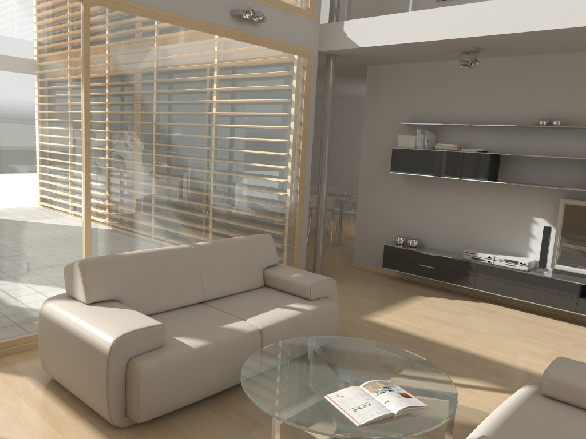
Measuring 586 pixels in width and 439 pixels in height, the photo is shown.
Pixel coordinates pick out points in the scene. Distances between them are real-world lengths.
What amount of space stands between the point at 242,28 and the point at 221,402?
347 cm

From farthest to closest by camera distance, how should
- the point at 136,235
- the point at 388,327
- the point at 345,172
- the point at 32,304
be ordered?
1. the point at 345,172
2. the point at 388,327
3. the point at 136,235
4. the point at 32,304

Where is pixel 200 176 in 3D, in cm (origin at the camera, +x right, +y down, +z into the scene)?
(-88, -40, 481)

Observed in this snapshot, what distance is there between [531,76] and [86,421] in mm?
5178

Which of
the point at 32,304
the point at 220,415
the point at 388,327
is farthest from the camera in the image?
the point at 388,327

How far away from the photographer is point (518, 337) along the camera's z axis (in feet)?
15.3

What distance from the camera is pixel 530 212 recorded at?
5471 mm

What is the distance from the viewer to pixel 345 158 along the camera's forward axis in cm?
1163

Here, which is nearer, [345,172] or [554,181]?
[554,181]

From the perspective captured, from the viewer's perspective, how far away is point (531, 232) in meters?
5.48

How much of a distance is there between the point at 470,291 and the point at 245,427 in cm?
385

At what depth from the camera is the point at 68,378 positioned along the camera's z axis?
3.07m

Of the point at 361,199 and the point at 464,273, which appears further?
the point at 361,199

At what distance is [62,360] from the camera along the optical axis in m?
3.10

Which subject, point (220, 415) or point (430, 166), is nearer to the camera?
point (220, 415)

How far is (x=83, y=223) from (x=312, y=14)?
3394 mm

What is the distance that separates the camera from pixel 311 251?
308 inches

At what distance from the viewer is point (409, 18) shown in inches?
198

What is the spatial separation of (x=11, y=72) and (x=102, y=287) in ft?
5.37

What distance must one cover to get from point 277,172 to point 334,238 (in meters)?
3.70

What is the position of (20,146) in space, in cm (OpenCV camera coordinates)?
(-193, -52, 361)

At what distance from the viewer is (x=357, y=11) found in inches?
264

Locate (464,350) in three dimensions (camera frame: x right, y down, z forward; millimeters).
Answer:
(1455, 1107, 4295)
